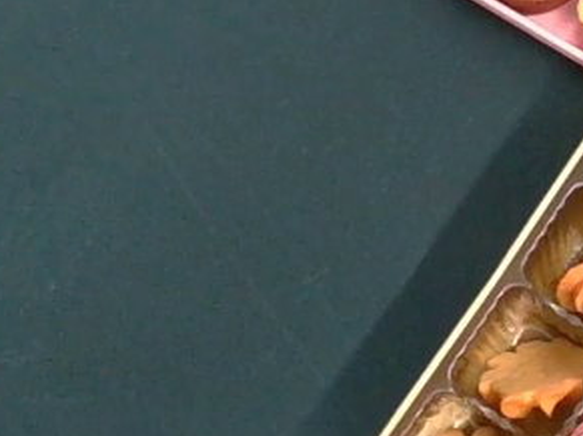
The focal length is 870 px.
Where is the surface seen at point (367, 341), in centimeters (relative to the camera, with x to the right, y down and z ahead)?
(3.0, 4.9, 34.7)

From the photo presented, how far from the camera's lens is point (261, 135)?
1.265 ft

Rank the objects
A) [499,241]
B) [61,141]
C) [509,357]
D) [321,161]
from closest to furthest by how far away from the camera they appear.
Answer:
[509,357] < [499,241] < [321,161] < [61,141]

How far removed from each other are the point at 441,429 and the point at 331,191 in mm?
113

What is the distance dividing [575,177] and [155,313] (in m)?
0.182

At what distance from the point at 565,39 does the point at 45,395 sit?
0.842 ft

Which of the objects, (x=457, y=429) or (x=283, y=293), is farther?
(x=283, y=293)

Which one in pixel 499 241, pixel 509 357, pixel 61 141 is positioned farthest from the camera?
pixel 61 141

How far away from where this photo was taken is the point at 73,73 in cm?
42.0

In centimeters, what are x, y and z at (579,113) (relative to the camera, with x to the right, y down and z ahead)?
(11.8, -4.4, 34.7)

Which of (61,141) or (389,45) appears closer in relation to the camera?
(389,45)

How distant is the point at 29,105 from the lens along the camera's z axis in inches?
16.61

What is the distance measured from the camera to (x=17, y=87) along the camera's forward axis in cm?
42.6

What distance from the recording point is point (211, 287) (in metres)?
0.373

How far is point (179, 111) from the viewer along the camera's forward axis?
0.400 meters

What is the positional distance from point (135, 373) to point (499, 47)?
0.660 ft

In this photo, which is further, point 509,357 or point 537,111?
point 537,111

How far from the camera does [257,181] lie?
380 millimetres

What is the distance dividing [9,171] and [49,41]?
61mm

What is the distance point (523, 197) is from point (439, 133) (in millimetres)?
45

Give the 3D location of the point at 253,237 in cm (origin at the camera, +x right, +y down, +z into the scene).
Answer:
(-1.4, 0.8, 37.4)

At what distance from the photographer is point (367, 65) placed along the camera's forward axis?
381 millimetres

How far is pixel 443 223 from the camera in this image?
0.351 metres
